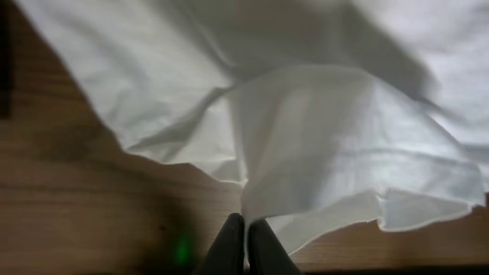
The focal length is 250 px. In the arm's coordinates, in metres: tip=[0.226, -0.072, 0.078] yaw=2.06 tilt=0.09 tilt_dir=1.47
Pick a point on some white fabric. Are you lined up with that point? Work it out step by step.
White fabric: pixel (287, 92)
Spot straight below the gripper: (235, 124)
Gap right in the picture ≈ 0.035 m
Gap up in the picture ≈ 0.021 m
Picture right, in the arm's axes = (cos(yaw), sin(yaw)) = (cos(2.06), sin(2.06)) = (-0.470, 0.883)
Picture up, in the arm's axes = (-sin(yaw), cos(yaw)) = (-0.883, -0.470)
Move = gap right × picture right + gap up × picture up = 0.035 × (-0.470, 0.883) + 0.021 × (-0.883, -0.470) = (-0.035, 0.021) m
Target = tip + move = (0.226, -0.072) + (-0.035, 0.021) = (0.191, -0.051) m
Distance to move = √((-0.035)² + 0.021²) = 0.041 m
Lined up (within 0.02 m)? 0.041 ≥ 0.02, so no
